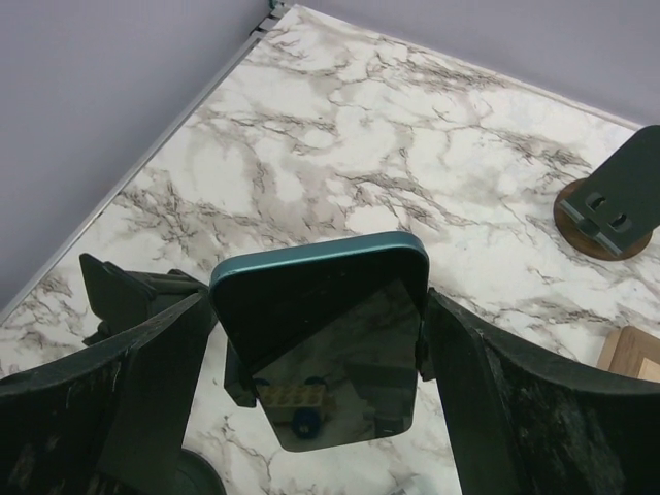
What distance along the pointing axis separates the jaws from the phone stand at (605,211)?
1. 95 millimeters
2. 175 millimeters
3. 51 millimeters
2
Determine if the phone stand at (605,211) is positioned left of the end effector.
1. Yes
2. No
2
